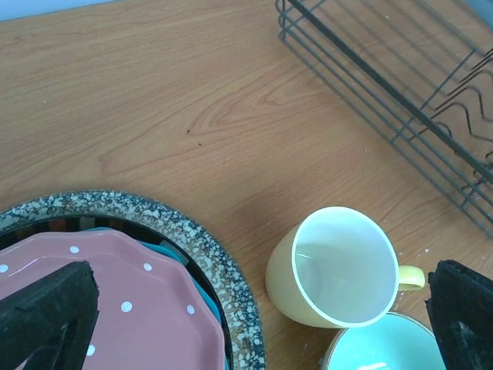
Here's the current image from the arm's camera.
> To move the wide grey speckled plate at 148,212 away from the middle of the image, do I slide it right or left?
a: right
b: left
b
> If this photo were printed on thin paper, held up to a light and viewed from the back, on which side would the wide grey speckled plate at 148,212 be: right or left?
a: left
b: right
b
